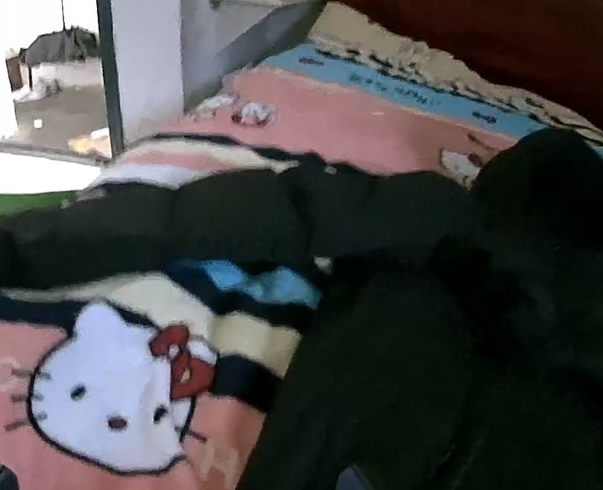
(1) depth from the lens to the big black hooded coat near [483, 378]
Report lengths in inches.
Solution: 12.0
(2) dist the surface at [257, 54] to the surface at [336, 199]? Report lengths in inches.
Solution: 51.4
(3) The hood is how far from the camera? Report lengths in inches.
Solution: 23.6
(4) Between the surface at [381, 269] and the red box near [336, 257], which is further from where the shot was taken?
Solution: Red box not visible
